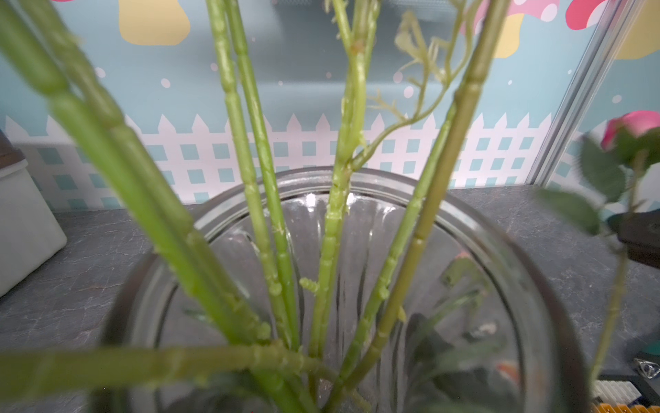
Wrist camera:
Q: Let me know the depth of pixel (550, 219). [centimetres] A rough figure will do.
A: Pixel (550, 219) sits about 46 centimetres away.
Q: For this image, determine the depth of pixel (171, 102). [centimetres] A rough figure will do.
A: Roughly 42 centimetres.
Q: Camera distance of pixel (514, 16), in centimetres? A rough figure will do.
A: Its depth is about 45 centimetres.
